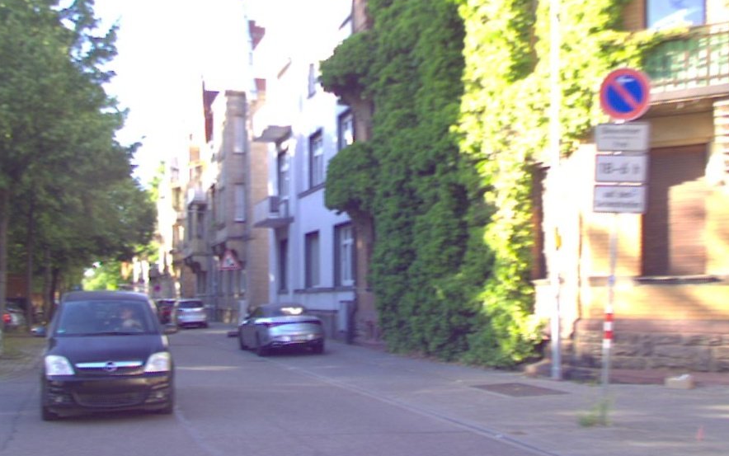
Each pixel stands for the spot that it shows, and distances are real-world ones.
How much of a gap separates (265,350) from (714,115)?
12.0m

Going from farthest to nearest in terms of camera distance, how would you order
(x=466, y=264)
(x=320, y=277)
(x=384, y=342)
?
1. (x=320, y=277)
2. (x=384, y=342)
3. (x=466, y=264)

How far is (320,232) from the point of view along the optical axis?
96.6 ft

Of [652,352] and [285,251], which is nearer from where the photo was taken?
[652,352]

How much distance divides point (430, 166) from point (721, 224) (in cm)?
760

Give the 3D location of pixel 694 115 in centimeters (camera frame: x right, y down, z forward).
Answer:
(511, -167, 1343)

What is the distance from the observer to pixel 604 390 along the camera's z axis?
455 inches

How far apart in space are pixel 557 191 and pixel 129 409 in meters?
8.38

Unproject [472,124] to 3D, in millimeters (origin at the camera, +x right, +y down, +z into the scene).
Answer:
(2133, -1982, 16822)

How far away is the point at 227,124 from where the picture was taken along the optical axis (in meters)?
43.7

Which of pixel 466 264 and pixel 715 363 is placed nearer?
pixel 715 363

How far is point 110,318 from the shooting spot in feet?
37.3

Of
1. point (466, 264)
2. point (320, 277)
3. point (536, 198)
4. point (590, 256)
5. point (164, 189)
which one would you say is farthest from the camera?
point (164, 189)

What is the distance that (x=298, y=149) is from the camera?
3317cm

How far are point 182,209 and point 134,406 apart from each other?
2031 inches

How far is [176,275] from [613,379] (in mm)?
63652

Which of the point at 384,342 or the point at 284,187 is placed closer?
the point at 384,342

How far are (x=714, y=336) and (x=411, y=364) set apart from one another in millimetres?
5515

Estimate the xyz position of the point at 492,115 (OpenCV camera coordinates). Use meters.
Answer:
(2.43, -2.08, 16.26)

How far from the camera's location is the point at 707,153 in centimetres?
1333

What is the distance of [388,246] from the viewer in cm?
2102

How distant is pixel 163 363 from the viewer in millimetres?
9854

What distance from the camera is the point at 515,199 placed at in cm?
1600
